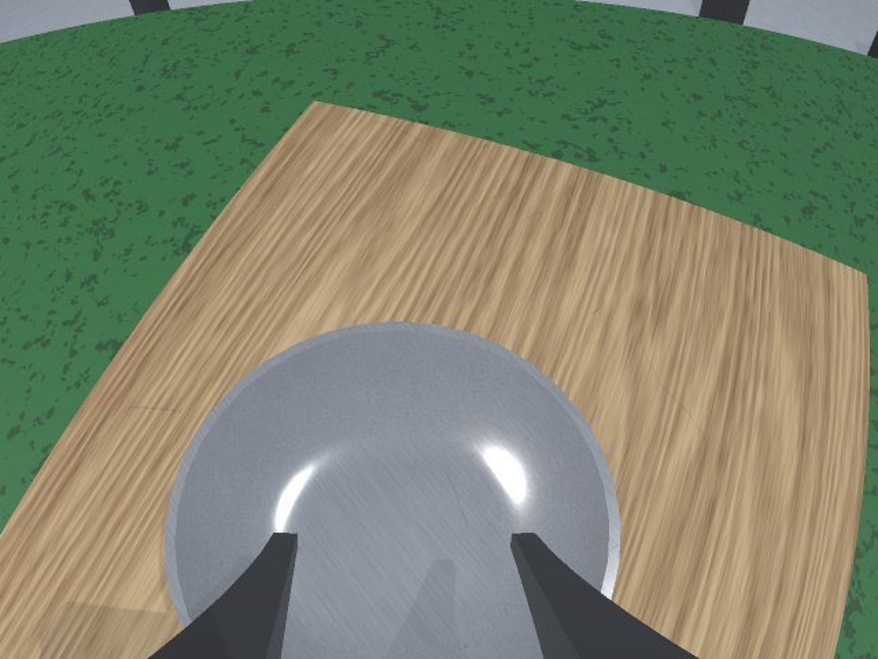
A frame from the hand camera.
For a straight-on approach to the spot at pixel (x=520, y=459), shift the end effector 4cm to the right and 0cm up.
The horizontal offset in the image from the tool tip to the spot at pixel (x=598, y=162) is 9cm to the right.
The distance from the camera to the bowl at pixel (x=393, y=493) comes out to 17cm.
In this image, the spot at pixel (x=731, y=553) sits on the gripper's right.
Along where the gripper points, the separation between its tips and the spot at pixel (x=731, y=553) is 2cm.
